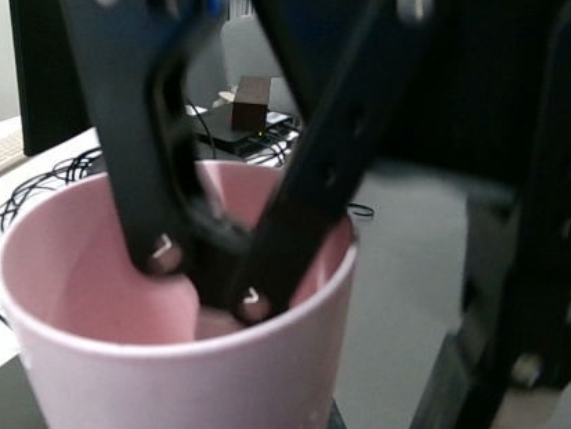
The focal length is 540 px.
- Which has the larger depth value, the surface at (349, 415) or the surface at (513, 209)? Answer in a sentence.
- Comparing how far the surface at (349, 415) and the surface at (513, 209) are from the camera, the farther is the surface at (349, 415).
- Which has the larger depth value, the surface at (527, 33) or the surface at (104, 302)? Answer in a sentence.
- Comparing how far the surface at (527, 33) and the surface at (104, 302) are from the camera, the farther is the surface at (104, 302).
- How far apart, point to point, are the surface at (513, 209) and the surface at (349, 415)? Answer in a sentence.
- A string stretched from the surface at (513, 209) to the surface at (349, 415) would measure 0.577 m.
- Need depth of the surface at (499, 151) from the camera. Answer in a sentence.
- The camera is separated from the surface at (499, 151) by 0.102 m.
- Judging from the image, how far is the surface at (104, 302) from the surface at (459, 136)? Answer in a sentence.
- The Euclidean distance from the surface at (104, 302) to the surface at (459, 136) measures 0.087 m.
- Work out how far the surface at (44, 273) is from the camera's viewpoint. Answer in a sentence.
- The distance from the camera to the surface at (44, 273) is 0.106 m.
